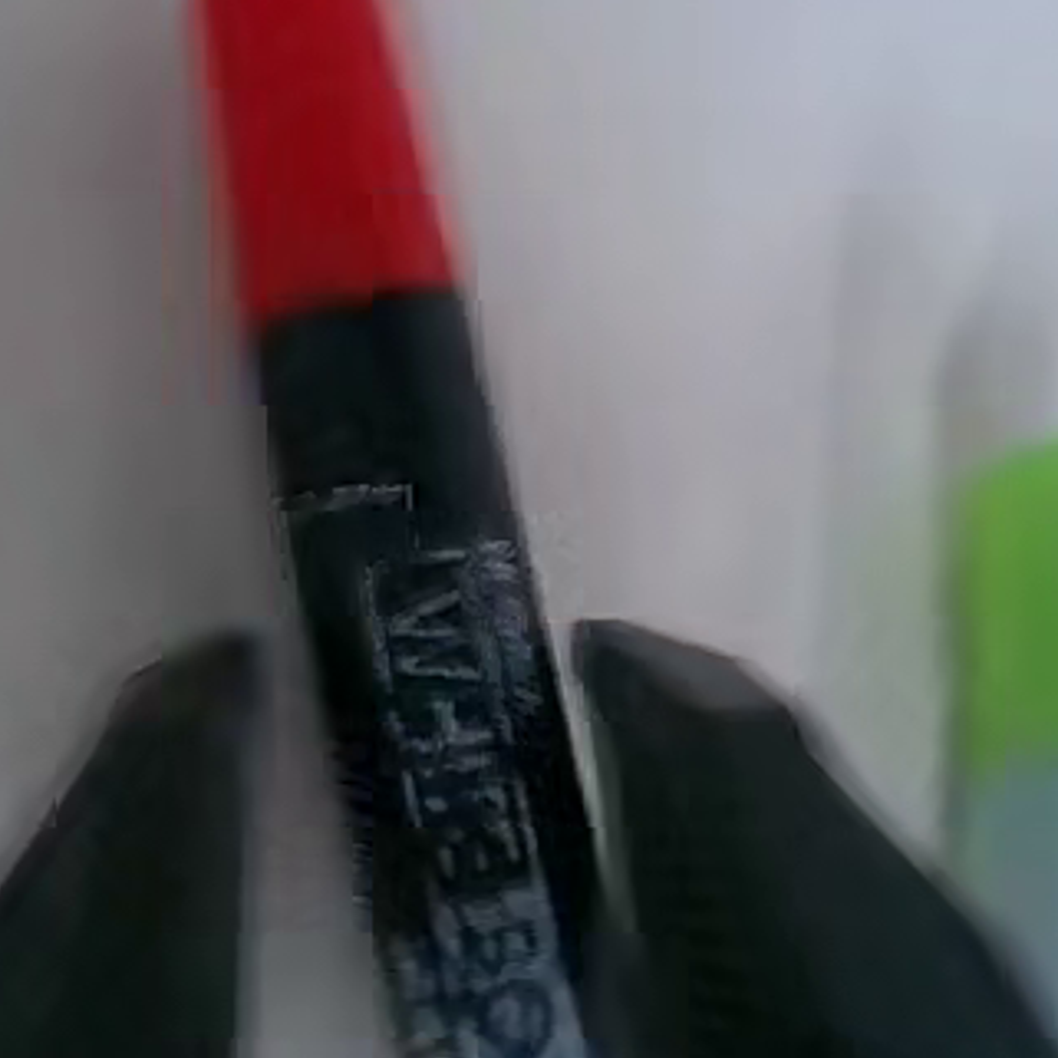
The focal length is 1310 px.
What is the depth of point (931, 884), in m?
0.069
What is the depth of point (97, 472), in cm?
10.5
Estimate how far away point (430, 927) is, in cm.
8.8
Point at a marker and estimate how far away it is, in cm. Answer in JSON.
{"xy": [433, 660], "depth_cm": 9.1}
